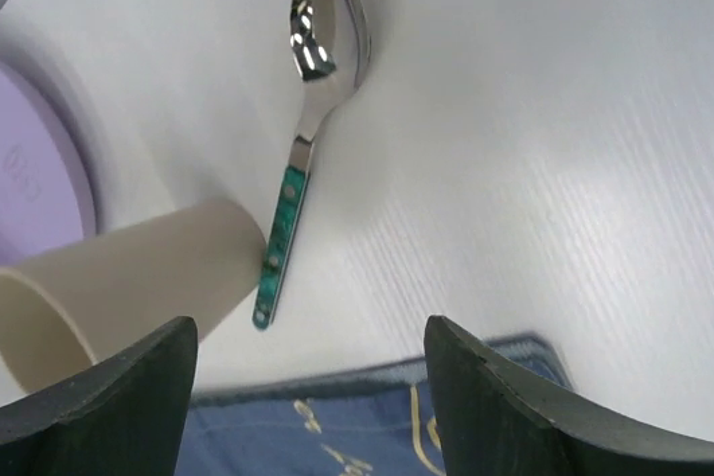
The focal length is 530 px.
If the camera swivels sideways, in which direction, right or left, does the beige cup get centred before it is lost? Return JSON.
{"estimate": "left"}

Does a leftward nudge carry the beige cup away from the centre or toward the centre of the image? Return JSON.
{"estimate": "away from the centre"}

